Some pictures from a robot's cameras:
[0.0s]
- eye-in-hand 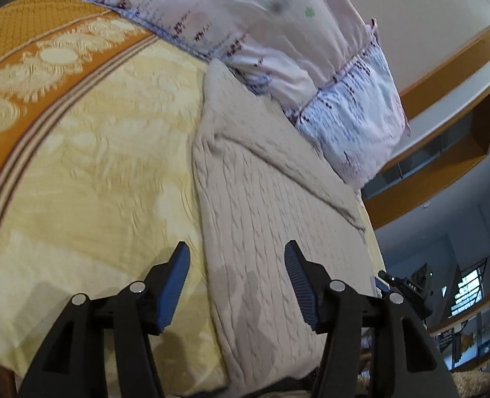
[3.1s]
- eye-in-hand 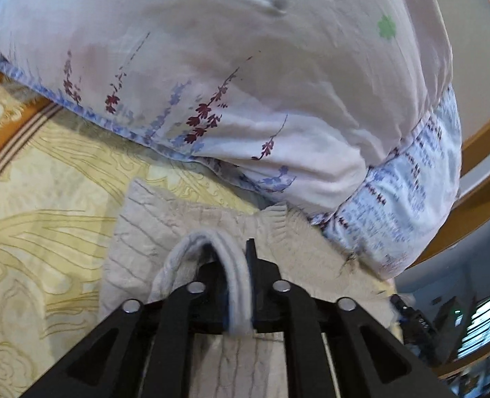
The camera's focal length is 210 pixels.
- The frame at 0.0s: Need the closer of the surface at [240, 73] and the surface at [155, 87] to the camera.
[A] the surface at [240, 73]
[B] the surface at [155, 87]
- B
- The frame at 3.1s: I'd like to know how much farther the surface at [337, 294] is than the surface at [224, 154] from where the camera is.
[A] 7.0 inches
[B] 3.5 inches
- B
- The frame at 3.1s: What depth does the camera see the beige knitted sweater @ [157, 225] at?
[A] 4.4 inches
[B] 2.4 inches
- A
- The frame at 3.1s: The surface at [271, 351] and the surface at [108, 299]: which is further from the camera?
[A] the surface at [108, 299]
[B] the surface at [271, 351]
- B
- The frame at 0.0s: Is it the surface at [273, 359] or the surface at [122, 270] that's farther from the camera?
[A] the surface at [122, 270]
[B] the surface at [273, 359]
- B
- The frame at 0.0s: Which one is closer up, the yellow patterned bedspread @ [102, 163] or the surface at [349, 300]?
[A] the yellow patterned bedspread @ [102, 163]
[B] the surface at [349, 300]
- B
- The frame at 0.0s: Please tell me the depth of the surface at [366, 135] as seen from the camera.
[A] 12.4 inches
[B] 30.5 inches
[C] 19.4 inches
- C
